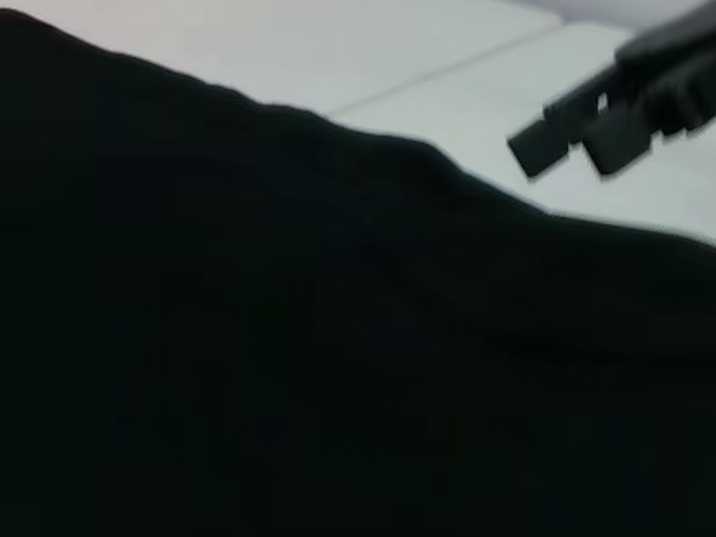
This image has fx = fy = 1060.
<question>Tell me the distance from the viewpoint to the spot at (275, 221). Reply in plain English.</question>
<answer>Estimated at 0.523 m.</answer>
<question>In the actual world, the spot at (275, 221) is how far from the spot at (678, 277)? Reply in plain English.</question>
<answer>Around 0.196 m, point to point.</answer>
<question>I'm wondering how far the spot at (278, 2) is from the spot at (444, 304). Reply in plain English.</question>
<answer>Best guess: 0.504 m.</answer>
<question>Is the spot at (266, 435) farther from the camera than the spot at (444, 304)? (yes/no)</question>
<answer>No.</answer>
